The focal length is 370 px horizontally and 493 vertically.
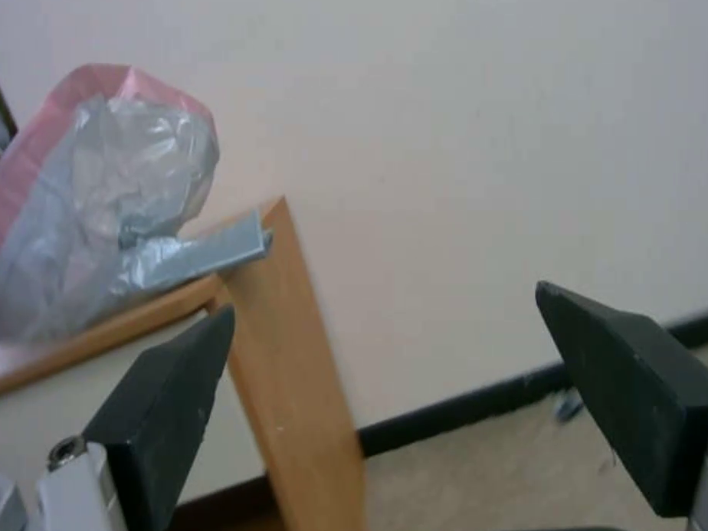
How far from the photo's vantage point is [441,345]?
2.643ft

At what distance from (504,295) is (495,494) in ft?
0.972

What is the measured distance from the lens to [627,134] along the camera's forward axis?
0.698m

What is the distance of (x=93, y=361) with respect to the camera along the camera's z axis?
15.85 inches

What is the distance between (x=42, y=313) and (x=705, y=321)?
115.0 centimetres

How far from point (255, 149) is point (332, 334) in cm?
32.3

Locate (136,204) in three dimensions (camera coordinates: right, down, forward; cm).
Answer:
(-24.3, -5.1, 41.5)

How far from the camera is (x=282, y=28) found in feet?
2.160

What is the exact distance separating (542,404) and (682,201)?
16.25 inches

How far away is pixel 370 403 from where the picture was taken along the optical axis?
840mm

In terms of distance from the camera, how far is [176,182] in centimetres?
43.8

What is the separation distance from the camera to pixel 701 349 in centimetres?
77.3

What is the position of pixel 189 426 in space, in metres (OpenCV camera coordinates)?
(-0.042, 0.031, 0.094)

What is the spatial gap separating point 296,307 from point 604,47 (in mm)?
659

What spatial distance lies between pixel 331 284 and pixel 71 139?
47.8 cm

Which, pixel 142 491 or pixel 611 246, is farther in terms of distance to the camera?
pixel 611 246

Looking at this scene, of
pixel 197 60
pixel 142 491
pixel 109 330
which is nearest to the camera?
pixel 142 491

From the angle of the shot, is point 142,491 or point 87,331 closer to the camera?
point 142,491

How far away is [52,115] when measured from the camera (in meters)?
0.378

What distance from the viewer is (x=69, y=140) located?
0.381 m

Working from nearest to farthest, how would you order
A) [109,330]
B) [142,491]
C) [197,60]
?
[142,491] → [109,330] → [197,60]

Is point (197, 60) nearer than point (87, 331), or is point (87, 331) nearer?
point (87, 331)

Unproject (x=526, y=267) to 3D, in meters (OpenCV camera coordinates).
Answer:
(0.358, 0.002, 0.762)
